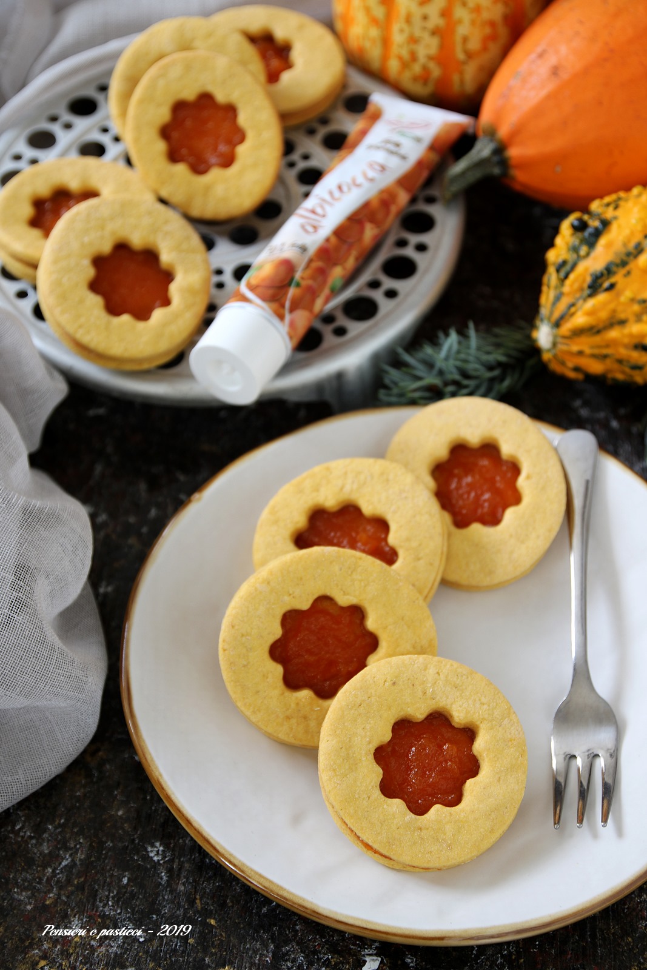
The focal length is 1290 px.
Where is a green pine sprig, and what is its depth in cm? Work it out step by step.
Position in the image: (461, 367)
Endpoints: (378, 392), (536, 349)
Size in the image = √((536 − 378)² + (392 − 349)²) = 164 px
True size ≈ 6.1 cm
Distance from the camera = focal length × true size / size in the image = 1290 × 6.1 / 164 = 48.0 cm
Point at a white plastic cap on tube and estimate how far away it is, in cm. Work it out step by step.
Position in the image: (239, 353)
Endpoints: (213, 395), (264, 313)
Size in the image = √((264 − 213)² + (395 − 313)²) = 97 px
True size ≈ 3.3 cm
Distance from the camera = focal length × true size / size in the image = 1290 × 3.3 / 97 = 43.9 cm
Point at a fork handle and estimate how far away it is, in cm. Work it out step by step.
Position in the image: (578, 531)
Endpoints: (578, 429), (580, 675)
Size in the image = √((580 − 578)² + (675 − 429)²) = 246 px
True size ≈ 8.3 cm
Distance from the camera = focal length × true size / size in the image = 1290 × 8.3 / 246 = 43.5 cm
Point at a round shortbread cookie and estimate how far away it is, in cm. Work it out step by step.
Position in the image: (300, 594)
Endpoints: (228, 689), (397, 576)
Size in the image = √((397 − 228)² + (689 − 576)²) = 203 px
True size ≈ 6.3 cm
Distance from the camera = focal length × true size / size in the image = 1290 × 6.3 / 203 = 40.0 cm
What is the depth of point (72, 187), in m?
0.484
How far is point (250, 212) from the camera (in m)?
0.505
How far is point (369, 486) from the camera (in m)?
0.428
